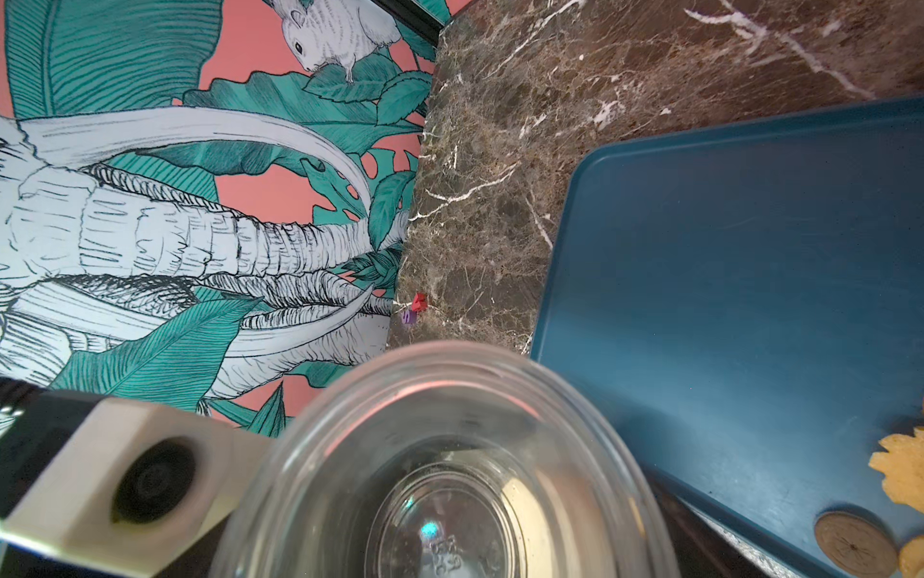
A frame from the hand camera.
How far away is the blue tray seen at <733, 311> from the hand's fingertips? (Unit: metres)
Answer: That's about 0.256 m.
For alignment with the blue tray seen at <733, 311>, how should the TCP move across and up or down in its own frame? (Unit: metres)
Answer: Move the gripper 0.205 m to the right and 0.029 m down.
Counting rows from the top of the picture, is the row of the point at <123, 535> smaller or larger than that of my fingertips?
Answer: The row number is larger for the point at <123, 535>.
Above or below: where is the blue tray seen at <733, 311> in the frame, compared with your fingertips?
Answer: In the frame, the blue tray seen at <733, 311> is above the fingertips.
